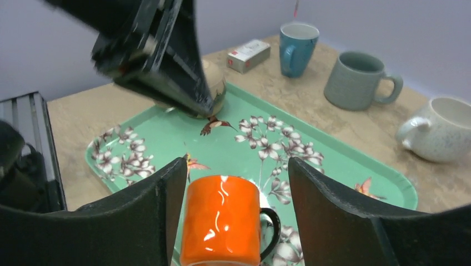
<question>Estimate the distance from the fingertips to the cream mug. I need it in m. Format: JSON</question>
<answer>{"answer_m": 0.365}</answer>
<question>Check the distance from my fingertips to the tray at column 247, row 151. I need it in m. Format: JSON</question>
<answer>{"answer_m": 0.259}</answer>
